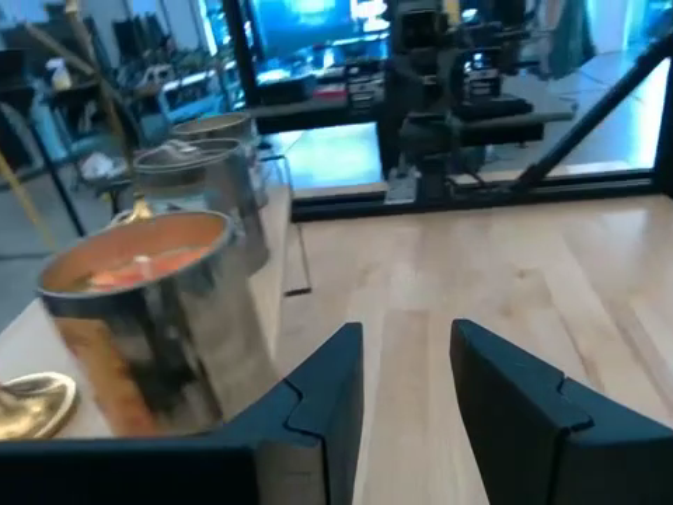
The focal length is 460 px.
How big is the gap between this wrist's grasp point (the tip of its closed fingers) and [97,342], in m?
0.11

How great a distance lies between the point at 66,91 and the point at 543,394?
195.51 inches

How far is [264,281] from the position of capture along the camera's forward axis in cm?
33.6

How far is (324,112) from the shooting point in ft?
3.55

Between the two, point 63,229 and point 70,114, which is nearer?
point 63,229

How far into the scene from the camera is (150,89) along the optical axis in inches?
180.47

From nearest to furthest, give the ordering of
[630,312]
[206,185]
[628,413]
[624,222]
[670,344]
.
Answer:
[628,413] < [206,185] < [670,344] < [630,312] < [624,222]

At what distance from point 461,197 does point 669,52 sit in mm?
351

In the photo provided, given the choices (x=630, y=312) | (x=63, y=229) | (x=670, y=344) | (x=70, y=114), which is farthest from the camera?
(x=70, y=114)

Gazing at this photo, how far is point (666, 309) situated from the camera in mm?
456

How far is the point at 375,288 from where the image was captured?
583 millimetres

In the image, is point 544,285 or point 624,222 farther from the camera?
point 624,222

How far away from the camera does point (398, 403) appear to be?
0.41 m

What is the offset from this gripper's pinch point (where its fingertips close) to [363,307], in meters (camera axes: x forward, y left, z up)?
(0.440, -0.018, -0.047)

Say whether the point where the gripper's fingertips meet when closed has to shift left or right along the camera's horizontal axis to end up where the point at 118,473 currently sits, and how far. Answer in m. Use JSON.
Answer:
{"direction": "left", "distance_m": 0.033}

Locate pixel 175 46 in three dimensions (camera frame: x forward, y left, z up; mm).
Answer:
(4603, 1590, 2045)

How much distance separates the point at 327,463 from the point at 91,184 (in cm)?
462.8

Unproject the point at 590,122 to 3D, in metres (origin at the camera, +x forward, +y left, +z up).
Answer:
(0.682, -0.396, 0.202)

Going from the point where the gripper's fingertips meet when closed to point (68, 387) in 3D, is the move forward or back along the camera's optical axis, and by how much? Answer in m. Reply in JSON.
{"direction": "forward", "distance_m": 0.148}

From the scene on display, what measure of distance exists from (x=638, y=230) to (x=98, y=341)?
68.1 centimetres

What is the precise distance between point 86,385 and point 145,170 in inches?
5.39

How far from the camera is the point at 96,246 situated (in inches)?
8.19

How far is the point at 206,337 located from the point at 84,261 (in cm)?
7.5

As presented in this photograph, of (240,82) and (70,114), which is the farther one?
(70,114)

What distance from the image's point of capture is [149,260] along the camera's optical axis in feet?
0.69

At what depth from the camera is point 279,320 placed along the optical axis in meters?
0.29

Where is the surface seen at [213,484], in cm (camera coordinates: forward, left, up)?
(3.6, 1.0, -1.8)
